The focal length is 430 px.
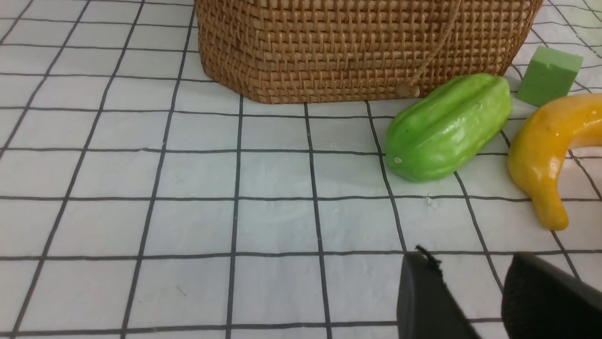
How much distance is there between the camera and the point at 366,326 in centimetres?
21.1

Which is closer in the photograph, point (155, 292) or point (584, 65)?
point (155, 292)

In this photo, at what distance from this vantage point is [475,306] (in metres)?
0.223

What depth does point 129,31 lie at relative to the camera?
0.383 m

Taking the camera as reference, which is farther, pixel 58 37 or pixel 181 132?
pixel 58 37

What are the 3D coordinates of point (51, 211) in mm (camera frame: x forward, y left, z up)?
(243, 139, -24)

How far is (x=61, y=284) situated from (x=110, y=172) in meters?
0.076

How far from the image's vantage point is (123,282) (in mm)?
216

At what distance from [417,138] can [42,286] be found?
8.55 inches

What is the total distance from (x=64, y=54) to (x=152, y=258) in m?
0.216

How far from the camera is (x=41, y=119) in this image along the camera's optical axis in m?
0.296

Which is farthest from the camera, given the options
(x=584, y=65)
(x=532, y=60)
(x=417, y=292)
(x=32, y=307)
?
(x=584, y=65)

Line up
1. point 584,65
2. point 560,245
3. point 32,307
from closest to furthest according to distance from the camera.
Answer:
point 32,307
point 560,245
point 584,65

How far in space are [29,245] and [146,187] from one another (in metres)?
0.066

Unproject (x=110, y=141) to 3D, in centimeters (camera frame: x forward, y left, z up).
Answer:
(28.7, 12.5, 1.9)

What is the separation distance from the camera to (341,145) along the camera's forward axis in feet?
0.991

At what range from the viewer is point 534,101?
0.357 meters

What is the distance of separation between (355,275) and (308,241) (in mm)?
32

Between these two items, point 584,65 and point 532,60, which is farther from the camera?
point 584,65

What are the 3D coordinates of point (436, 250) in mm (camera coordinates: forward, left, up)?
(246, -77, -46)

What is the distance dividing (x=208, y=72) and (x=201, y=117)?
5.1 cm

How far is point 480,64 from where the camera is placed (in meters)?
0.338

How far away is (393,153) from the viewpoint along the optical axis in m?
0.273
